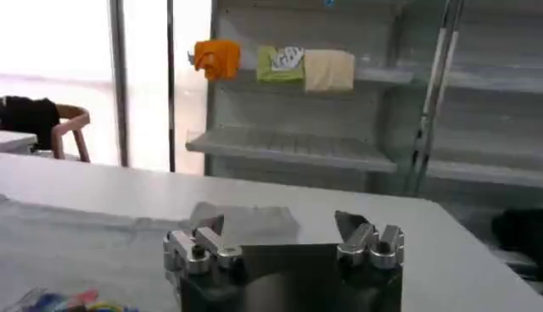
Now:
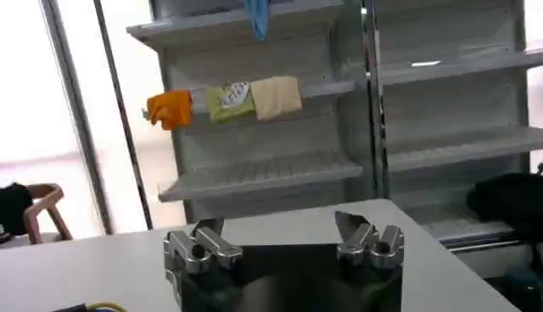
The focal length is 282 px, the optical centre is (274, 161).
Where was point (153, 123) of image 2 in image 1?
[197, 69]
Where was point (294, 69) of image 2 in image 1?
[350, 46]
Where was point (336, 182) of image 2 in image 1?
[361, 173]
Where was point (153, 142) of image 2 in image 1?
[189, 89]
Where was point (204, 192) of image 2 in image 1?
[231, 151]
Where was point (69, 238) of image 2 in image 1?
[89, 164]
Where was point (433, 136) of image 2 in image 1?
[474, 151]
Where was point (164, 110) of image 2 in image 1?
[210, 58]
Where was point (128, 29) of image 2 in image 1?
out of view
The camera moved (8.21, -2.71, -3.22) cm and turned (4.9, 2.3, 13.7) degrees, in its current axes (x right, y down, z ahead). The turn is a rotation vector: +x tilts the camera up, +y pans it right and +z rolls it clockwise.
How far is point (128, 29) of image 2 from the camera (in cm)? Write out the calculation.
In image 1: out of view, so can't triangulate
Estimated depth ≈ 118.5 cm
